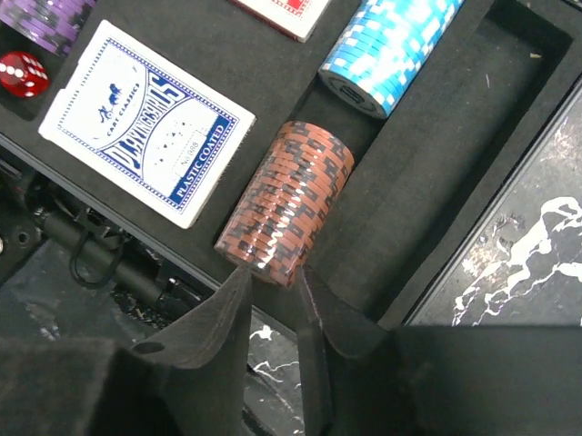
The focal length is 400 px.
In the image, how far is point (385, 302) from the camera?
0.668 feet

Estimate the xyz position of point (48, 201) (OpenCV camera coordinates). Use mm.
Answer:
(-149, -10, 235)

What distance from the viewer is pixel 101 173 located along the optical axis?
7.62 inches

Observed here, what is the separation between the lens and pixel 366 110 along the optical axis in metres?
0.198

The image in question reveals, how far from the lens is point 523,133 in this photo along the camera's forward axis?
0.605 feet

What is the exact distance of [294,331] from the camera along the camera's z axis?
0.648 ft

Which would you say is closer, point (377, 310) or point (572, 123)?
point (377, 310)

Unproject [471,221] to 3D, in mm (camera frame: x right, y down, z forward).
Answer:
(85, 2, 189)

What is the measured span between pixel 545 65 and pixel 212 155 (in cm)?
16.8

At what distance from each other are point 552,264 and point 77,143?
0.273 meters

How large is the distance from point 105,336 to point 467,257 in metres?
0.243

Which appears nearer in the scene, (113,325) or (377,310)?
(377,310)

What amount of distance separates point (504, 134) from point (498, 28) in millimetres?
54

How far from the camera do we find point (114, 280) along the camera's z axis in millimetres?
245

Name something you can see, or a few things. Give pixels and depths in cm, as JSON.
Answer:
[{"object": "blue deck", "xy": [146, 123], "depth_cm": 19.0}]

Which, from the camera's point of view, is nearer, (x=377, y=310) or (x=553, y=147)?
(x=377, y=310)

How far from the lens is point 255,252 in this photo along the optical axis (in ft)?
0.539

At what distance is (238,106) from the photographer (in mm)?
186
